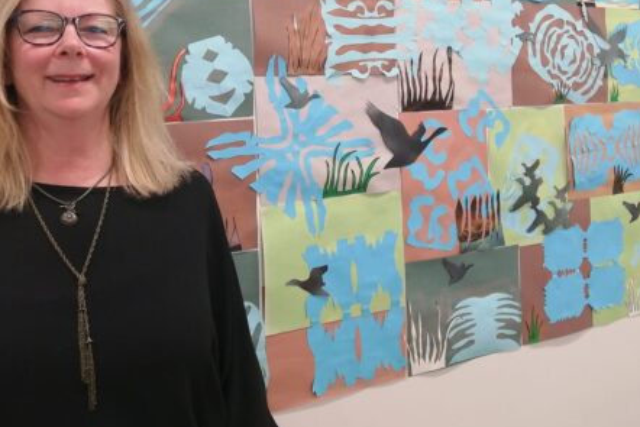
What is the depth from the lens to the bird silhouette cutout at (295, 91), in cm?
124.9
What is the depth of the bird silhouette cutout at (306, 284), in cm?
126.6
